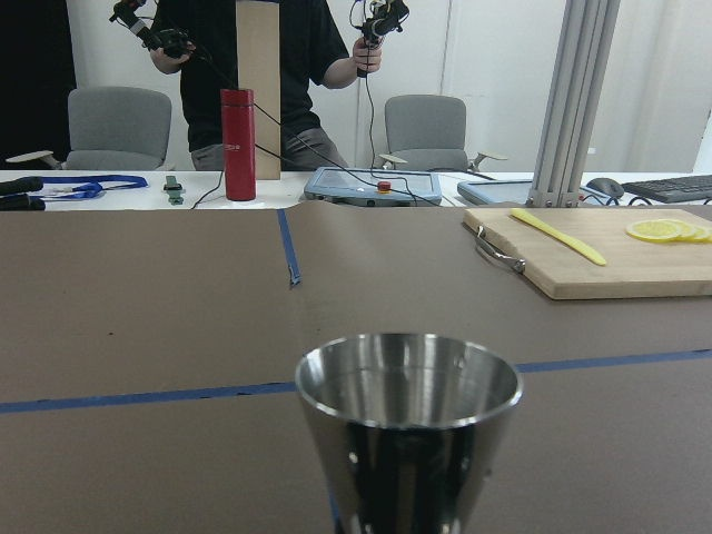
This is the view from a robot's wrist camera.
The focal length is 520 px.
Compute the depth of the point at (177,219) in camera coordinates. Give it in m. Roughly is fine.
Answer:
around 0.64 m
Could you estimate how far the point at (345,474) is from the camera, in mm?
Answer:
around 181 mm
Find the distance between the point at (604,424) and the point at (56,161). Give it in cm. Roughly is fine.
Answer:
around 225 cm
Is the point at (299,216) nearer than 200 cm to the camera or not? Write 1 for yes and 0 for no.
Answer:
1
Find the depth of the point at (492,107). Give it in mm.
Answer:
around 2702 mm
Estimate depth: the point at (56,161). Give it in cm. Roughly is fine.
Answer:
around 205 cm
